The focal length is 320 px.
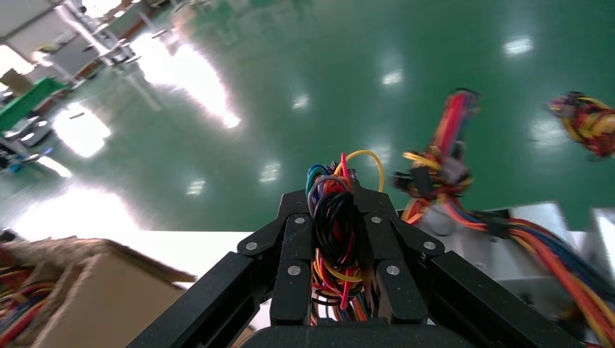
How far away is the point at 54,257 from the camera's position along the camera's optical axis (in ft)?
1.22

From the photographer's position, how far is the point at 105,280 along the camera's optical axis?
0.957ft

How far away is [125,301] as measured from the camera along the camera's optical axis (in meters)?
0.31

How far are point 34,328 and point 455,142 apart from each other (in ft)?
1.43

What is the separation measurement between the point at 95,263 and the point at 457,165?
0.34 metres

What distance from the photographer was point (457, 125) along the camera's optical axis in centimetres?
28.1

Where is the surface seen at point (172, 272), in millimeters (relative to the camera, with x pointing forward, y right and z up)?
(361, -158, -109)

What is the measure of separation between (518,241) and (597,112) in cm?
12.3

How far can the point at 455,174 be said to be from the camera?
0.29 metres

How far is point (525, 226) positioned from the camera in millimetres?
275

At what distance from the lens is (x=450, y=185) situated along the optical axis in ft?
0.96

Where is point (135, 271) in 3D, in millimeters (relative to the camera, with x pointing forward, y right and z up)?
(321, -178, -96)

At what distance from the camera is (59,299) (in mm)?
324

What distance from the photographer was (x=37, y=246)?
0.40m

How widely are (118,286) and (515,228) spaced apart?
0.37m

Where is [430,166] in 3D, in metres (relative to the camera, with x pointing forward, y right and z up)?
(0.290, 0.111, 0.010)
